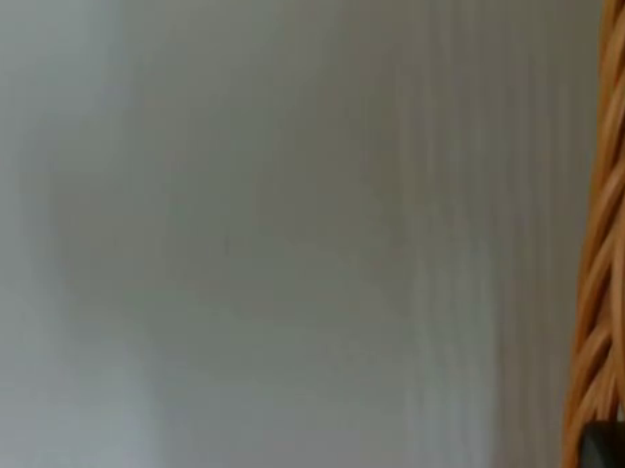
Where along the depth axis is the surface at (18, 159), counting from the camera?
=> Approximately 152 millimetres
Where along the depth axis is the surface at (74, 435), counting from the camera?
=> Approximately 162 millimetres
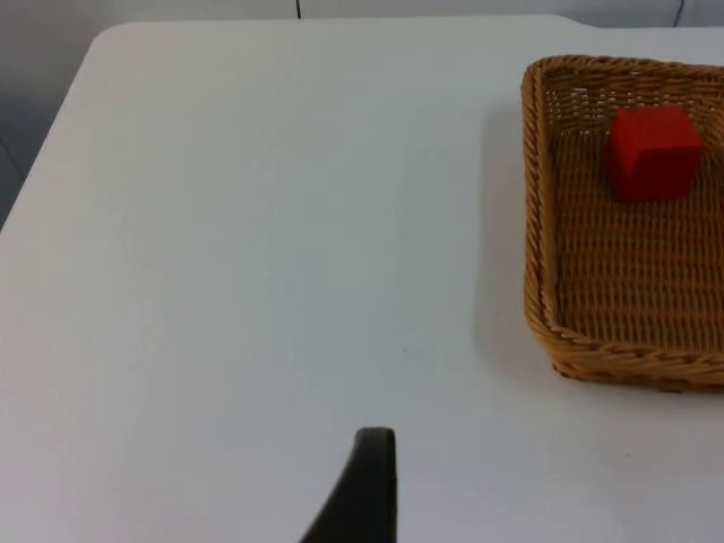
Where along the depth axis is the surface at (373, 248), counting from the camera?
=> Approximately 530 millimetres
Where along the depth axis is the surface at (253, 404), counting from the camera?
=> Approximately 447 millimetres
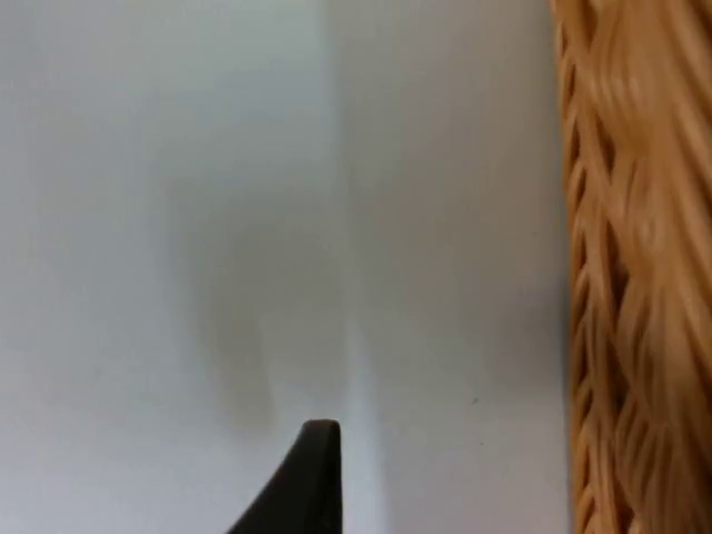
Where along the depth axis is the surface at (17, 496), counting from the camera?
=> Approximately 133 millimetres
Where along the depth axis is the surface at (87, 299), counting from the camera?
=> Approximately 132 millimetres
